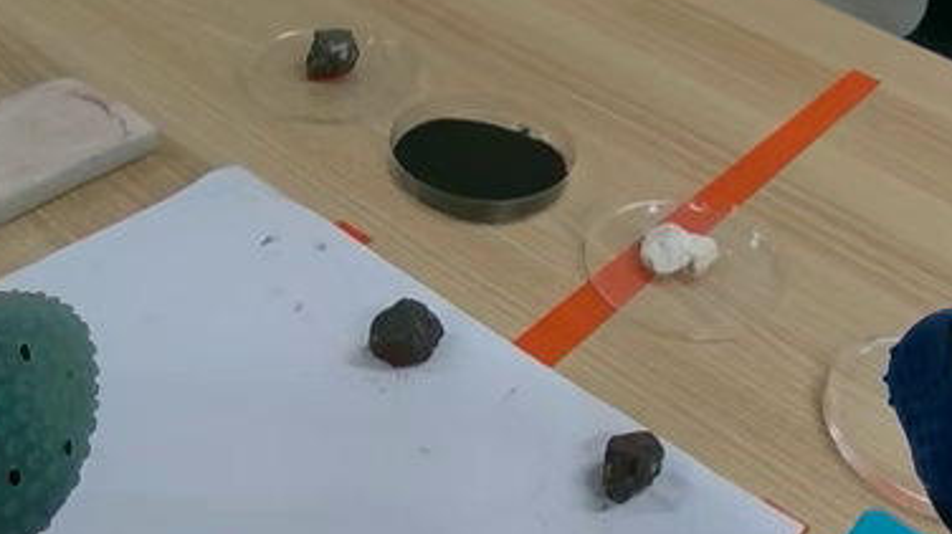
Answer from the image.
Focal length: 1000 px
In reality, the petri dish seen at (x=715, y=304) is 8.9 centimetres wide.
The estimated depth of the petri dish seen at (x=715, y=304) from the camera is 43.6 centimetres.
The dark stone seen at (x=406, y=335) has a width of 2.6 centimetres.
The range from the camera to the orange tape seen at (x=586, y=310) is 42.2 centimetres.
